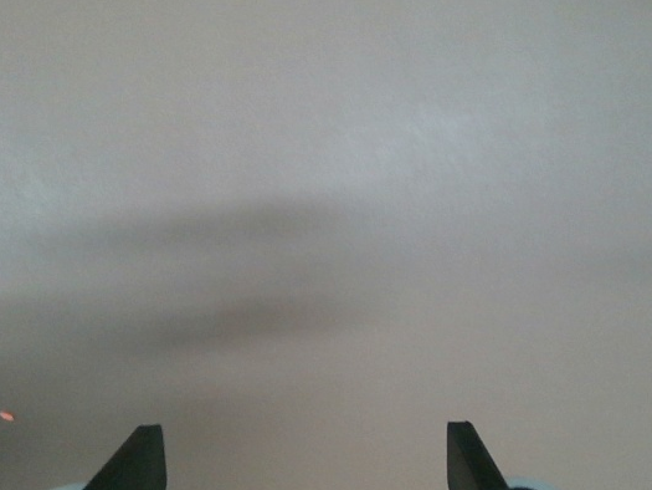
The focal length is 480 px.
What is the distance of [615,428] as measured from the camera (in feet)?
1.631

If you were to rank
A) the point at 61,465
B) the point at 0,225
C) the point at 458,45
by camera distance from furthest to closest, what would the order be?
the point at 61,465 > the point at 0,225 > the point at 458,45

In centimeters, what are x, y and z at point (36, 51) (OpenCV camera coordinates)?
(-27.2, -18.2, 45.9)

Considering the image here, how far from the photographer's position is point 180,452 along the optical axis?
20.13 inches

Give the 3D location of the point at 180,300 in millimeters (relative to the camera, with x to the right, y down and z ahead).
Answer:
(-147, 56, 489)

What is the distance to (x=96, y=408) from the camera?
0.507 metres

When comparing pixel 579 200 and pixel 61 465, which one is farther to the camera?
pixel 61 465

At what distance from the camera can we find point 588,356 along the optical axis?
48.7 cm

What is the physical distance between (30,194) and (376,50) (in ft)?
1.195

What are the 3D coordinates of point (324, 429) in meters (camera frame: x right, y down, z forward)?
(-0.001, 0.196, 0.504)

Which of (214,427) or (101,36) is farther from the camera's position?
(214,427)

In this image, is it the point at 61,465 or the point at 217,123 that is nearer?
the point at 217,123

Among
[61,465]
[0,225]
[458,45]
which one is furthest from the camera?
[61,465]

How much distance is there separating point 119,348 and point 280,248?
198 mm

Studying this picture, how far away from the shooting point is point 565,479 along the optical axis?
19.94 inches

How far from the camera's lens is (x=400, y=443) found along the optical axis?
0.505 m

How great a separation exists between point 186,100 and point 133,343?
0.822 feet

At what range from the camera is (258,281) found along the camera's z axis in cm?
48.4

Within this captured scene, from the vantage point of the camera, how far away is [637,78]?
0.449 metres

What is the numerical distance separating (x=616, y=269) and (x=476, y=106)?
0.218 m

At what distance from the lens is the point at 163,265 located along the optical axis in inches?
19.07

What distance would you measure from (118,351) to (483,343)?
37.7 centimetres

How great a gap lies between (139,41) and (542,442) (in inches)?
22.54
